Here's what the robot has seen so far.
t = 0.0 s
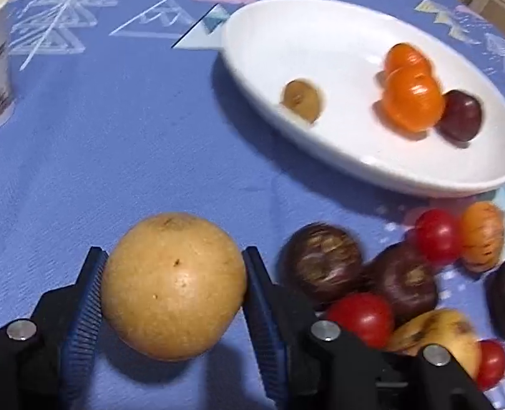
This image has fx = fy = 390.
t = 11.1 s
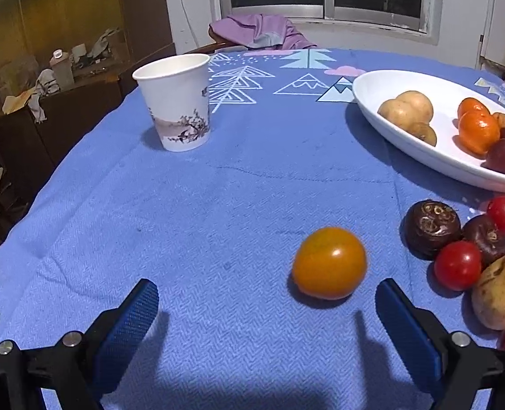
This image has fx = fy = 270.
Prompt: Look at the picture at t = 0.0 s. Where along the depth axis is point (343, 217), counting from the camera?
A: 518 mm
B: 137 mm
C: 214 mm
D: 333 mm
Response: C: 214 mm

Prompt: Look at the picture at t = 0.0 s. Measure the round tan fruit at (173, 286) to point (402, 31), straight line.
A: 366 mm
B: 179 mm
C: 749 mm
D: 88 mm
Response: A: 366 mm

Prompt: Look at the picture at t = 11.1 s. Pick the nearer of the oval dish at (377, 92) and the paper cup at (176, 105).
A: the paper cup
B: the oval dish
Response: A: the paper cup

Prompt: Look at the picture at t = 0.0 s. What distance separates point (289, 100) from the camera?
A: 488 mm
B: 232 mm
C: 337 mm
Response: B: 232 mm

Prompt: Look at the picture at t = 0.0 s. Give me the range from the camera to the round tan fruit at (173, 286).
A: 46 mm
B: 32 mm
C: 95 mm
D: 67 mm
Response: C: 95 mm

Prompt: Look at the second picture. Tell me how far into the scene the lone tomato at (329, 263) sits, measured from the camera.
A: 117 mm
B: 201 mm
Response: A: 117 mm

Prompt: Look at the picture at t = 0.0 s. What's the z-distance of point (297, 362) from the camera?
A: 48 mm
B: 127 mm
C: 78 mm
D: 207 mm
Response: C: 78 mm

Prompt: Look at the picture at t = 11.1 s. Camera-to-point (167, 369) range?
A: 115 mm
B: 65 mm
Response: A: 115 mm

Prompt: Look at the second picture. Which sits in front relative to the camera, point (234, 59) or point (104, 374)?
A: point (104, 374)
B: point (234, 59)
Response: A: point (104, 374)

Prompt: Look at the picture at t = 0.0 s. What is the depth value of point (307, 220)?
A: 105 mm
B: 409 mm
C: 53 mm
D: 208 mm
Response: D: 208 mm

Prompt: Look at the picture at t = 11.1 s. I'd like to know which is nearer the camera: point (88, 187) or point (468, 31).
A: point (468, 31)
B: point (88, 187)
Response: B: point (88, 187)

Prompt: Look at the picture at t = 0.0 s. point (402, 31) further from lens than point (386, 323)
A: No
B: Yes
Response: B: Yes

